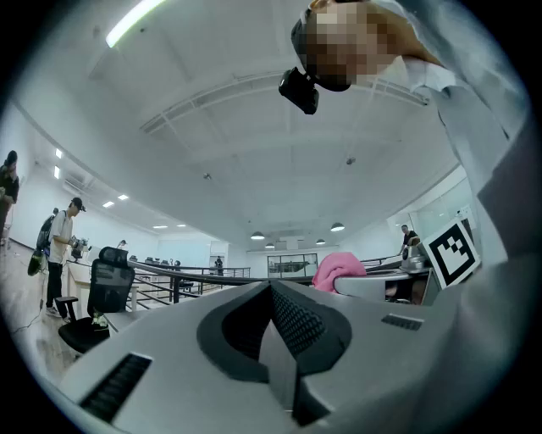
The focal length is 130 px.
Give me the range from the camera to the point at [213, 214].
The camera is 425 cm from the point at [213, 214].
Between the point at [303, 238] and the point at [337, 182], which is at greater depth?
The point at [303, 238], by depth.
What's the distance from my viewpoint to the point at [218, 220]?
I'd estimate 459 cm.
